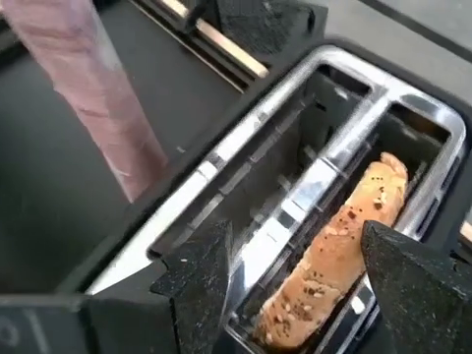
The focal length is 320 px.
fingertip centering move for the bread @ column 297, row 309 = Left by 1 millimeter and down by 27 millimeters.
the bread depth (from camera) = 112 millimeters.
